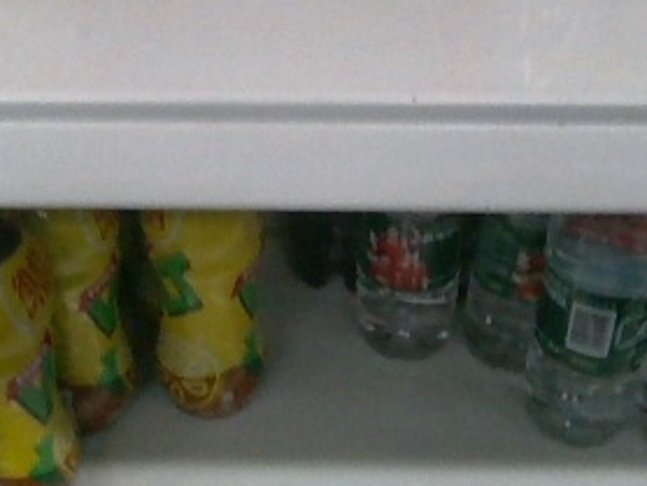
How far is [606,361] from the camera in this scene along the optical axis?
52.6 cm

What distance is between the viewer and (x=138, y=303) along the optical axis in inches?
22.43

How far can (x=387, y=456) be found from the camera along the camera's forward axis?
0.564 meters

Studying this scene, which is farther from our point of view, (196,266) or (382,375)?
(382,375)

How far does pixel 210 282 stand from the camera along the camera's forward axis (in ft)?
1.676

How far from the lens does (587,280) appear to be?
50.1 centimetres

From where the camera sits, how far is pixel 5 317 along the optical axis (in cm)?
42.3

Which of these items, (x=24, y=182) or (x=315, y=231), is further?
(x=315, y=231)

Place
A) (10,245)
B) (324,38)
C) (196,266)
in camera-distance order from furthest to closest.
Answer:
(196,266) → (10,245) → (324,38)

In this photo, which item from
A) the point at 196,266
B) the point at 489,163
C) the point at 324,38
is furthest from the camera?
the point at 196,266

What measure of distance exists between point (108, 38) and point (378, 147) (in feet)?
0.354

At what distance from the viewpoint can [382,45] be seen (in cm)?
32.1

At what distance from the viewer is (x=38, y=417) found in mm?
475

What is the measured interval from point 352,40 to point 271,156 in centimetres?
6.2

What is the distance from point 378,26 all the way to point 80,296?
0.810 feet

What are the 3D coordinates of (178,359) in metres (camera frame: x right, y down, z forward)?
(-0.085, 0.067, 0.549)

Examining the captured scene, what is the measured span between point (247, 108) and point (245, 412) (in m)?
0.331

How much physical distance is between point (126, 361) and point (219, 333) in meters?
0.064

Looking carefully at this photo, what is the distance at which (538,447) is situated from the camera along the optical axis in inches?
22.57

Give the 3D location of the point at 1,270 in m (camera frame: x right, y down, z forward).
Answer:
(-0.145, 0.013, 0.418)

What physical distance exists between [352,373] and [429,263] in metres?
0.095

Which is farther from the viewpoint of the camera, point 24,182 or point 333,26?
point 333,26

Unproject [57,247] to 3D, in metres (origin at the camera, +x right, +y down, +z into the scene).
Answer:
(-0.136, 0.002, 0.472)
